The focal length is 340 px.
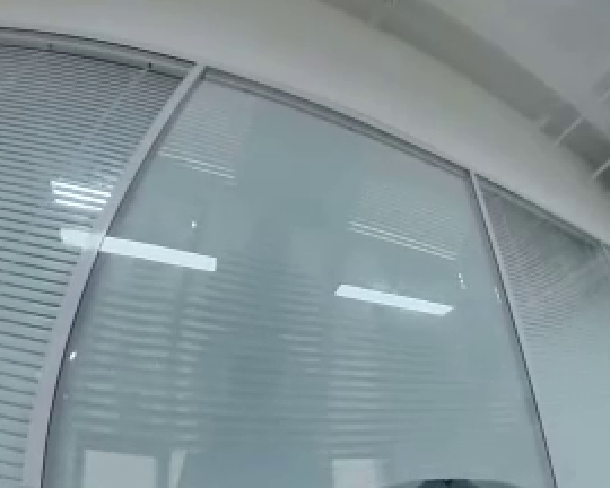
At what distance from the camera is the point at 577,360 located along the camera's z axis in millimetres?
910

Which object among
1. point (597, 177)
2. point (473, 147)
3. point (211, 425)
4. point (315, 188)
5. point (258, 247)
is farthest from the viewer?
point (597, 177)

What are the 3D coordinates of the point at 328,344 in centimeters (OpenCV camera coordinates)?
(4.3, 21.1, 71.3)

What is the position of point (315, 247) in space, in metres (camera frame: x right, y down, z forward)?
(0.024, 0.008, 0.856)

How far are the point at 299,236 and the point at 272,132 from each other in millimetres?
378

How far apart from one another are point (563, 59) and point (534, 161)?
0.965 m

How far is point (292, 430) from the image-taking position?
1.926ft

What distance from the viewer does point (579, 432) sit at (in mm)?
724

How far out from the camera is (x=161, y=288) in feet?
2.259

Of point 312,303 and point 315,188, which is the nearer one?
point 312,303

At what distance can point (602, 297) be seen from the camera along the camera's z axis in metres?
1.218

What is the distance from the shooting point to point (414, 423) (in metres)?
0.643

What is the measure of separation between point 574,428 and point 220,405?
1.030m

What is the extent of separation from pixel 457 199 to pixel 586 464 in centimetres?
104.4

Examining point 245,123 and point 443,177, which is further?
point 443,177

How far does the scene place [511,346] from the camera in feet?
2.801

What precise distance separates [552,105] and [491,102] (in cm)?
69.1

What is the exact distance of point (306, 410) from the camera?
2.021ft

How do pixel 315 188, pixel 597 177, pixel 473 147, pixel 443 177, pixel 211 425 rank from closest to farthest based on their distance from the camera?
pixel 211 425, pixel 315 188, pixel 443 177, pixel 473 147, pixel 597 177

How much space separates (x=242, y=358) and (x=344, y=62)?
52.87 inches

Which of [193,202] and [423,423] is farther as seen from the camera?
[193,202]

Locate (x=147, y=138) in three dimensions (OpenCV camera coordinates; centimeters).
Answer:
(-39.6, -26.1, 88.9)

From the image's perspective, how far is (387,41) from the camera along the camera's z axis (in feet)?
6.054
